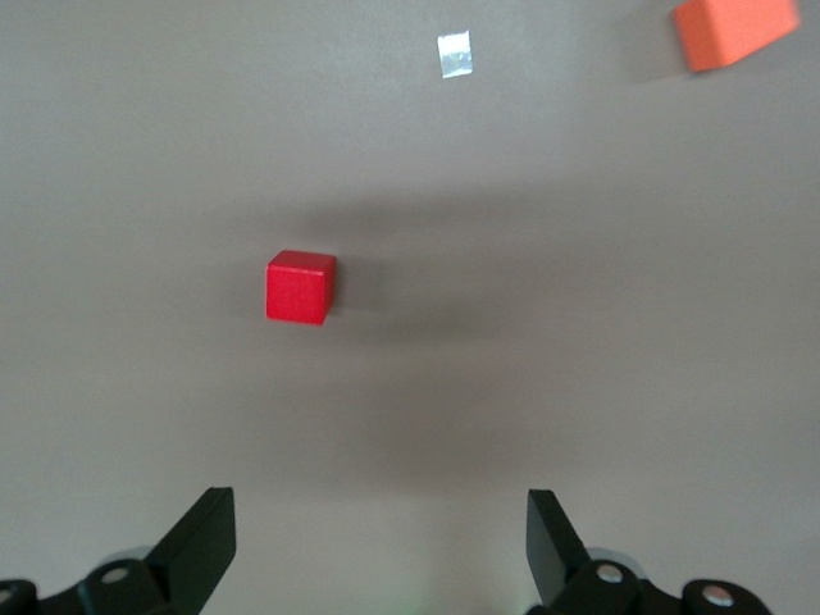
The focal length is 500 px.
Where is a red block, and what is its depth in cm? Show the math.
Pixel: (303, 286)
Edges: (295, 323), (303, 252)
Apparent size = sqrt((303 - 295)**2 + (323 - 252)**2) = 71 px
True size ~ 6.3 cm
Depth = focal length * true size / apparent size = 500 * 6.3 / 71 = 44.4 cm
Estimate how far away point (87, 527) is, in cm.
56.9
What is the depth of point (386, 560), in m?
0.582
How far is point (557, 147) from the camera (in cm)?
41.0
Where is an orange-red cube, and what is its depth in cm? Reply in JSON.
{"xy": [733, 28], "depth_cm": 33.5}
